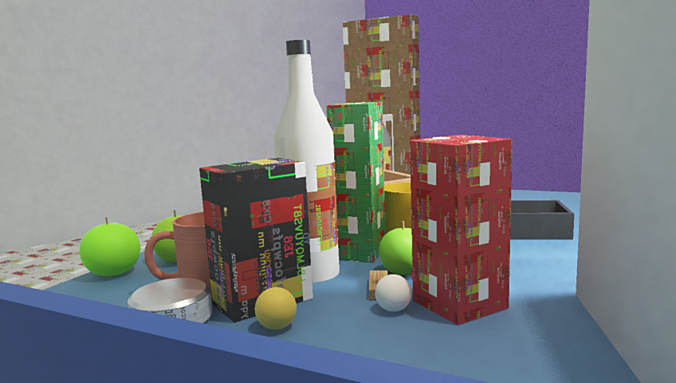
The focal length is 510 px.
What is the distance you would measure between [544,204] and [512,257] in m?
0.196

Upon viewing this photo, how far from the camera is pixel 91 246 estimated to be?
68.1 cm

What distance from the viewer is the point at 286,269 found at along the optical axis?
1.900 feet

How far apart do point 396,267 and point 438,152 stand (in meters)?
0.192

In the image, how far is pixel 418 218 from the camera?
556 millimetres

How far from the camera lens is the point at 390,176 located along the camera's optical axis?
1022 millimetres

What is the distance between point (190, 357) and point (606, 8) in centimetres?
46.4

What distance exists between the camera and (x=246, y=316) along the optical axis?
558 mm

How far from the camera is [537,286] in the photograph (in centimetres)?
61.1

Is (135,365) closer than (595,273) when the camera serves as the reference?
Yes

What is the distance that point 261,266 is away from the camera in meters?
0.560

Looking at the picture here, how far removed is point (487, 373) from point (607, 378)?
0.094 meters

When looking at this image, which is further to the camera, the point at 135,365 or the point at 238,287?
the point at 238,287

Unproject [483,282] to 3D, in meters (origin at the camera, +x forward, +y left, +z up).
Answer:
(0.530, -0.150, -0.094)

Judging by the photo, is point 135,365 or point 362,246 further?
point 362,246

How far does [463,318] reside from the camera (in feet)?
1.718

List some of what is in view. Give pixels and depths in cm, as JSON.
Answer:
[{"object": "can", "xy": [174, 299], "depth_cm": 53.1}, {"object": "ball", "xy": [393, 293], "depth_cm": 54.2}, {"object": "bottle", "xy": [313, 148], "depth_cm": 62.7}, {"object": "box", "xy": [359, 179], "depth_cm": 70.3}]

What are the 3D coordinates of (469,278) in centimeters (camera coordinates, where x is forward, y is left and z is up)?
(52.0, -13.3, -8.8)
